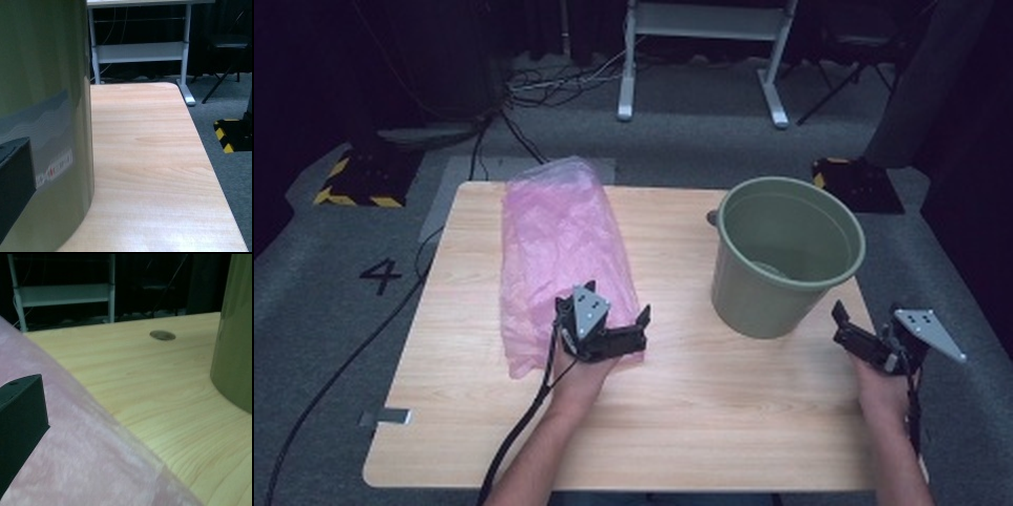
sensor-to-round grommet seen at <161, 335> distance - 42.5 cm
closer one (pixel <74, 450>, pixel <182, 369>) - pixel <74, 450>
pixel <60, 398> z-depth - 25.3 cm
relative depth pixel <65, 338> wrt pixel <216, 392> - 10.4 cm
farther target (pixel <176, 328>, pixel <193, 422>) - pixel <176, 328>
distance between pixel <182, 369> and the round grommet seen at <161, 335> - 12.3 cm
